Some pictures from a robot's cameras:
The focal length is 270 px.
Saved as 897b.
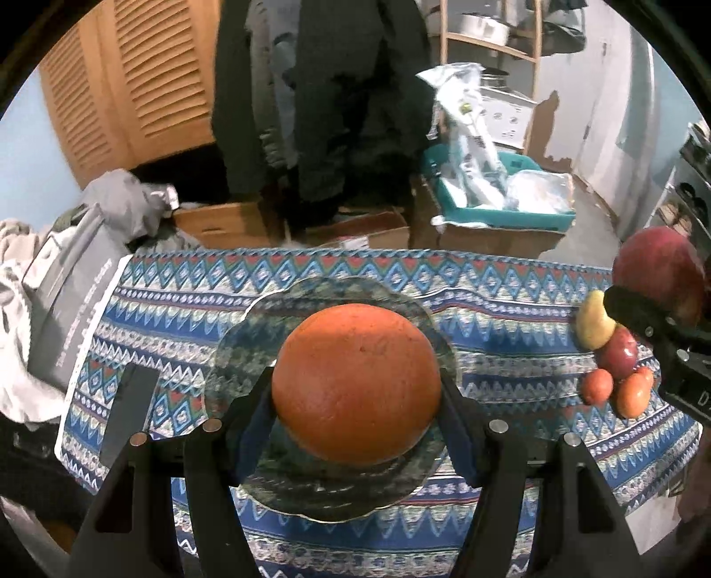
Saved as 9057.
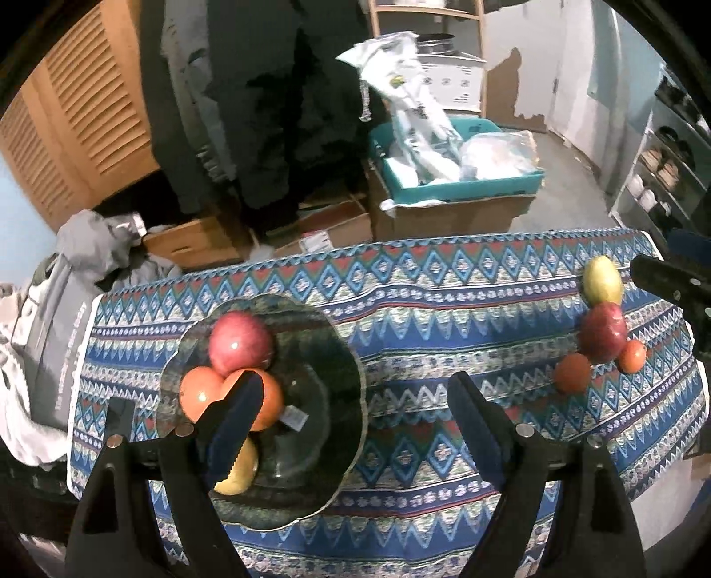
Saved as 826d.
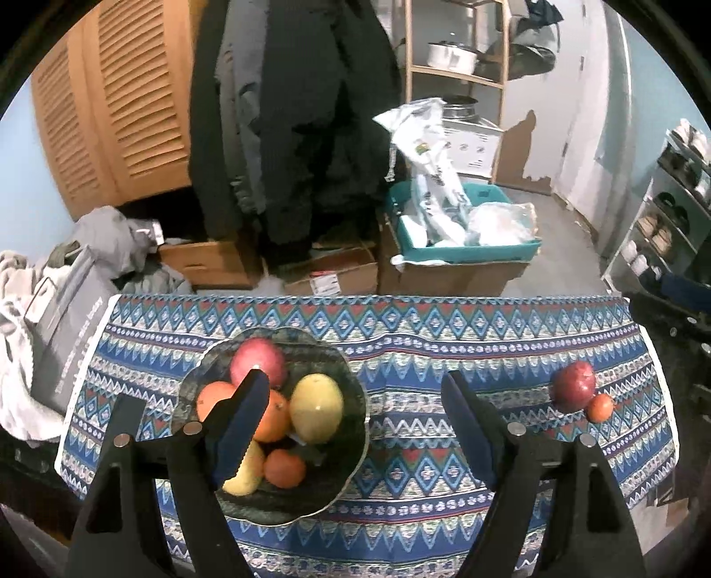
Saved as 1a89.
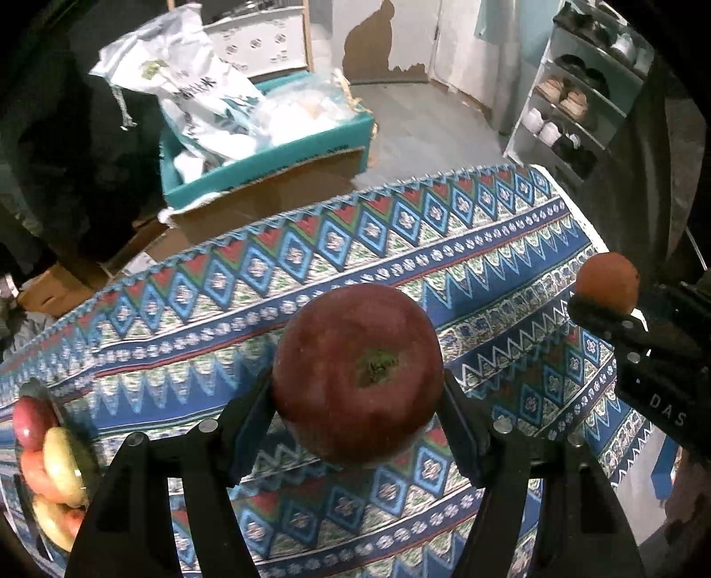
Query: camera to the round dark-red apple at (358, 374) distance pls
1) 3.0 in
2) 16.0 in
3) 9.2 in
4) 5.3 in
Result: 1
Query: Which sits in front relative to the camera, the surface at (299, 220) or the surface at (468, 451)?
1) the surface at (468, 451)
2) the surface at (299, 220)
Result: 1
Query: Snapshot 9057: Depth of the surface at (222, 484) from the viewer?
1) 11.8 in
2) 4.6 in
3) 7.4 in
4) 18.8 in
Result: 3
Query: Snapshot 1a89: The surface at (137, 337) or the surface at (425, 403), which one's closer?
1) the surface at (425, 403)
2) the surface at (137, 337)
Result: 1
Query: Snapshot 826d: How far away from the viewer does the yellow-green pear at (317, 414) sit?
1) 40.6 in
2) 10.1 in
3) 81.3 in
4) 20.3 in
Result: 2
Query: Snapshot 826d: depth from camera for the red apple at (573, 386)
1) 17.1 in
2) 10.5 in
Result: 2
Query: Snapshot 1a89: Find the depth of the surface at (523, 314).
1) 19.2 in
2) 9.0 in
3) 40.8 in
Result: 2
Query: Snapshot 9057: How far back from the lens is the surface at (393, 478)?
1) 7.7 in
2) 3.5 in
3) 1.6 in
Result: 1
